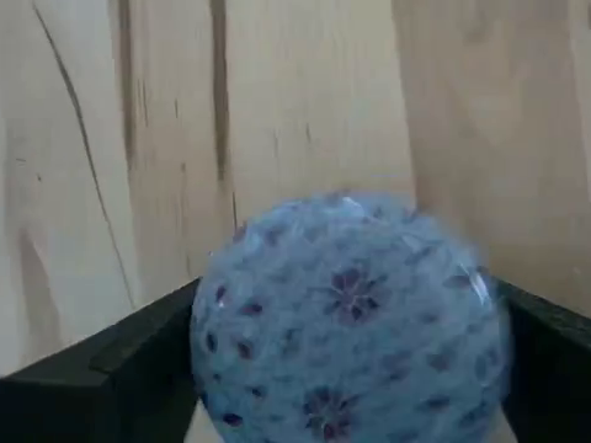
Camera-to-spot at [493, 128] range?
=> Depth: 0.103 m.
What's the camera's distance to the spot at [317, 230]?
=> Roughly 0.073 m.
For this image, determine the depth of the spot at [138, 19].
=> Roughly 0.126 m from the viewpoint.
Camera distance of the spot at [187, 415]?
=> That's 0.082 m.
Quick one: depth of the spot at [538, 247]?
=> It's 0.102 m away.
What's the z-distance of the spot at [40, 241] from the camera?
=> 0.135 m, roughly.
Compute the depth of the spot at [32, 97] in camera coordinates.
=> I'd estimate 0.135 m.
